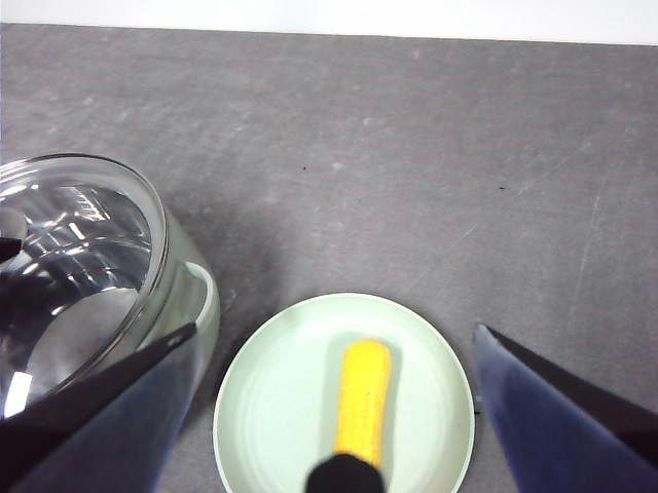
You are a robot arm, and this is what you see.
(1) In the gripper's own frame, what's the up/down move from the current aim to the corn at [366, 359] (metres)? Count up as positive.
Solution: -0.143
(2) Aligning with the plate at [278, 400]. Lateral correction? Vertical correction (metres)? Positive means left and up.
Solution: +0.049, -0.190
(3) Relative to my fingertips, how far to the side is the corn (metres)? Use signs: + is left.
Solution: -0.024
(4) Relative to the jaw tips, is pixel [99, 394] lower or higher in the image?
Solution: lower
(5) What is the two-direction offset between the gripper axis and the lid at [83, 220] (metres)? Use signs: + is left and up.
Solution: +0.228, -0.059
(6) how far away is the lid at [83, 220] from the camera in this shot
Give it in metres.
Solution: 0.421
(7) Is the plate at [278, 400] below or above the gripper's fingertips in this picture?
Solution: below
